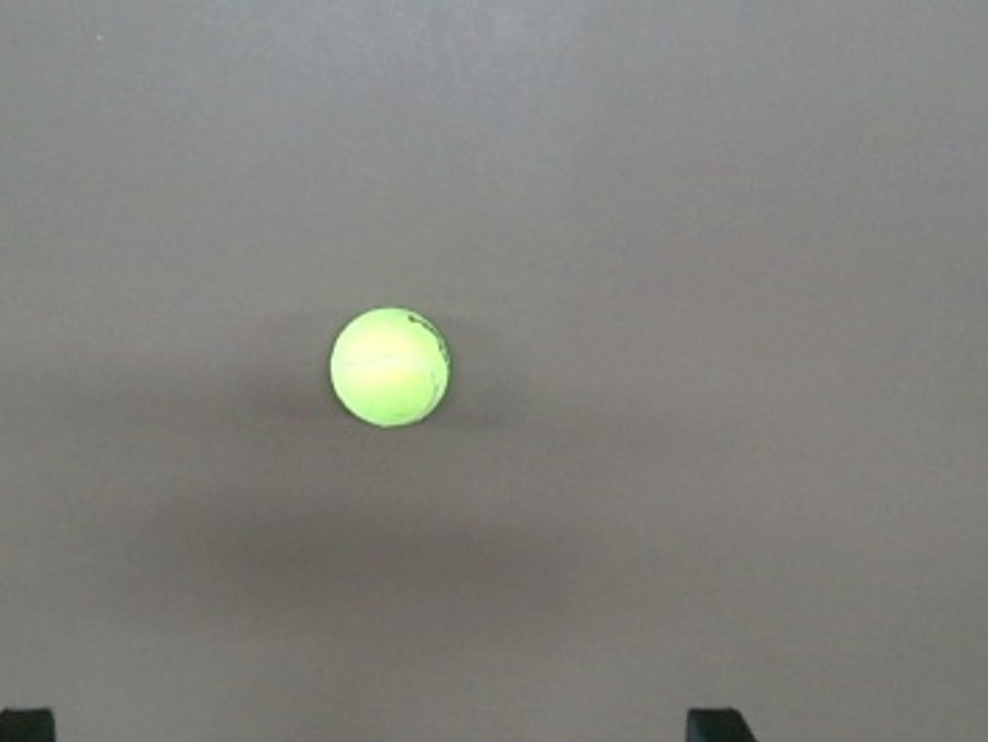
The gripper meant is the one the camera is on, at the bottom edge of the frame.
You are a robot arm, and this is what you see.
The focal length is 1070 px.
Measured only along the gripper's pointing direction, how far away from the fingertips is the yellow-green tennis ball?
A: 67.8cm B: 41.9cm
B
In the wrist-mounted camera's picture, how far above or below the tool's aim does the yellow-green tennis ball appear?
Up 0.3cm
